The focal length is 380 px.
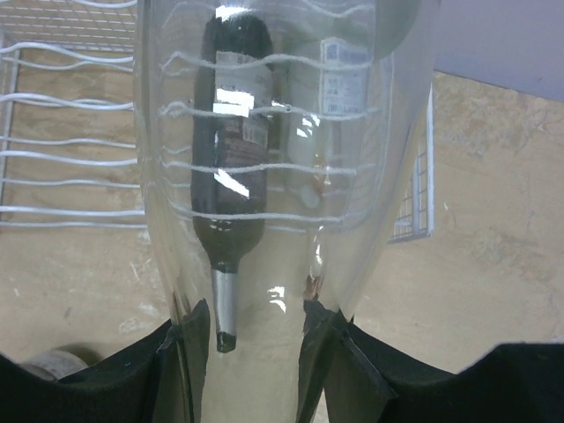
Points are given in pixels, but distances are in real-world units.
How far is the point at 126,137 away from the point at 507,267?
40.6 cm

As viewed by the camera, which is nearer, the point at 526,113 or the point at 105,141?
the point at 105,141

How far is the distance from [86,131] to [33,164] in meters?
0.06

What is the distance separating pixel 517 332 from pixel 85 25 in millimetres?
526

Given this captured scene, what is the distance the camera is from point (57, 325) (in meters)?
0.35

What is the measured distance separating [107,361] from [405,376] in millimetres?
63

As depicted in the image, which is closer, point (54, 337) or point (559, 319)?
point (54, 337)

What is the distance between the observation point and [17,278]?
35.3cm

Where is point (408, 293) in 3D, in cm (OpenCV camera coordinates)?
(12.5, 8.1, 38.2)

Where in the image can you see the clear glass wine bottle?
[272, 220]

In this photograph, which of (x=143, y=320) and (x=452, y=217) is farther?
(x=452, y=217)

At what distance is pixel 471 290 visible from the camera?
388 mm

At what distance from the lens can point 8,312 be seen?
0.35 m

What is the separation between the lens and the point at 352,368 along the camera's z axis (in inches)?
3.38

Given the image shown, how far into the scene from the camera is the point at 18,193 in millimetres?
364

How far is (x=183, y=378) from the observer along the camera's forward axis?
0.10 m

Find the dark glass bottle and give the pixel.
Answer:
(237, 150)

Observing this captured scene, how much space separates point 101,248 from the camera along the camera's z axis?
1.193 ft

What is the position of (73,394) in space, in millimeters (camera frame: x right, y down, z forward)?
(-24, 21, 43)
